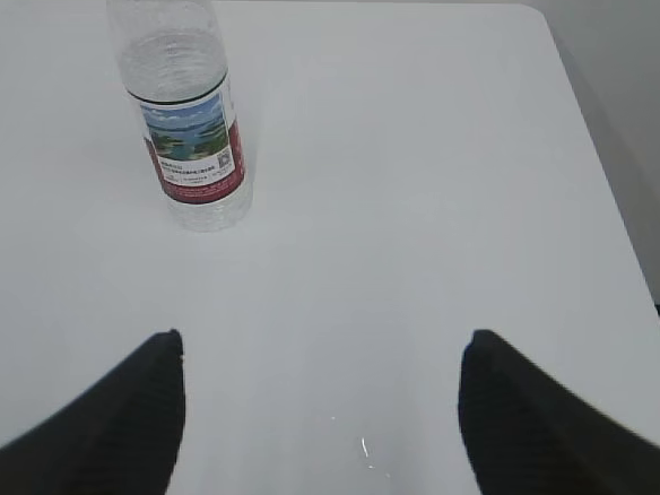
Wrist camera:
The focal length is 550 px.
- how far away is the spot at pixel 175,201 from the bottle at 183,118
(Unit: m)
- Just about 0.080 m.
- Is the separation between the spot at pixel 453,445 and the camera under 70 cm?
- Yes.
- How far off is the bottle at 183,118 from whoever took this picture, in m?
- Roughly 0.328 m from the viewpoint.
